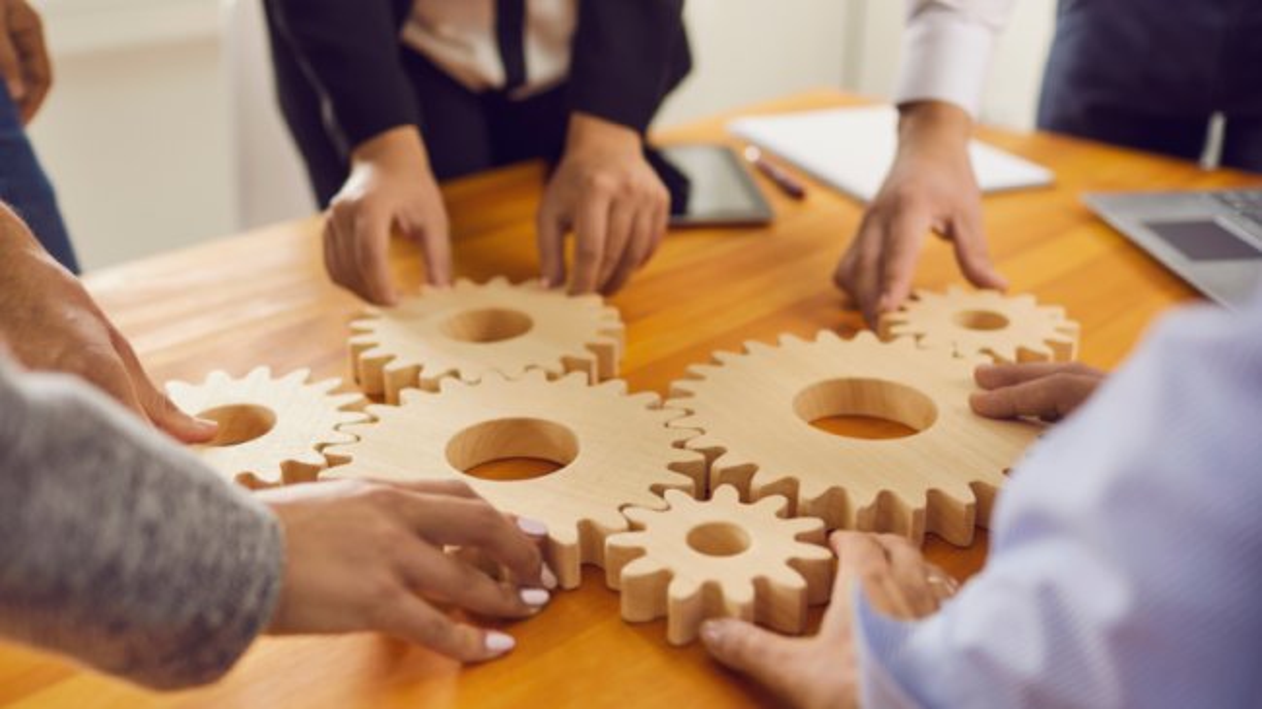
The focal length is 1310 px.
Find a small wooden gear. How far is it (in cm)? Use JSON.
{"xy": [536, 428], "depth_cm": 72.8}
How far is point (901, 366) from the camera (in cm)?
78.0
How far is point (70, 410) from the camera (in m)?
0.489
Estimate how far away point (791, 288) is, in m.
0.928
